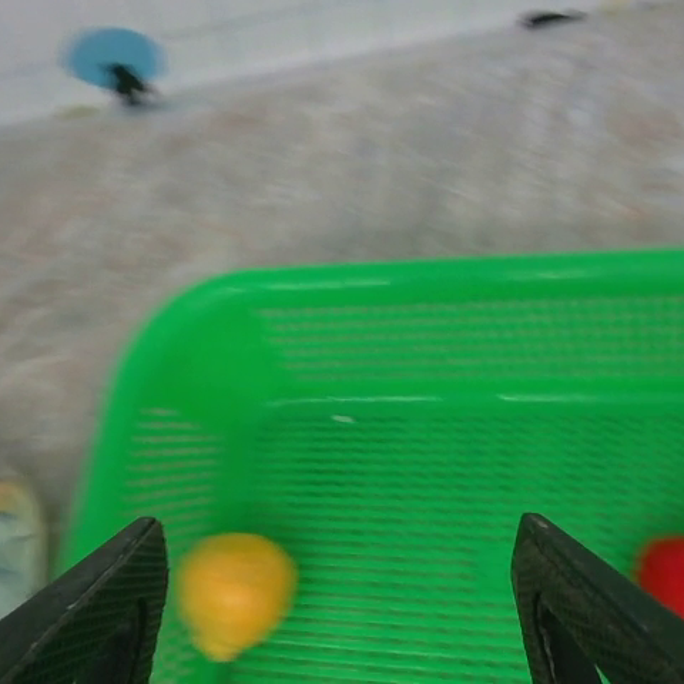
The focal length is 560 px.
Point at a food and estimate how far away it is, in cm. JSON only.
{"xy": [234, 590], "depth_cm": 26.0}
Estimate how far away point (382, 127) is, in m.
0.445
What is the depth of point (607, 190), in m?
0.380
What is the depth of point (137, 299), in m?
0.417
